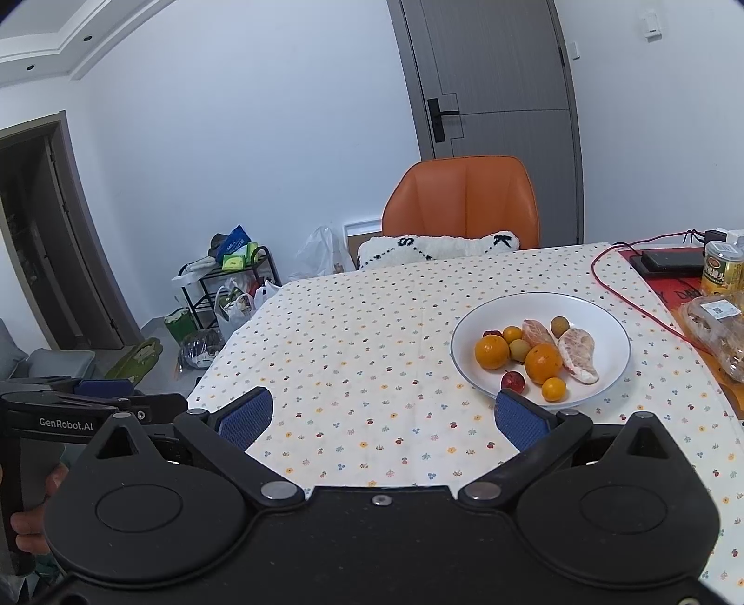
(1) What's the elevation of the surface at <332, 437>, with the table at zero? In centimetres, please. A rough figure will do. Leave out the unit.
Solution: 0
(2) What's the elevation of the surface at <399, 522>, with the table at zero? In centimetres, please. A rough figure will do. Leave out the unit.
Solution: 21
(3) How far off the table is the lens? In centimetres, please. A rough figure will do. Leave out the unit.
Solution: 27
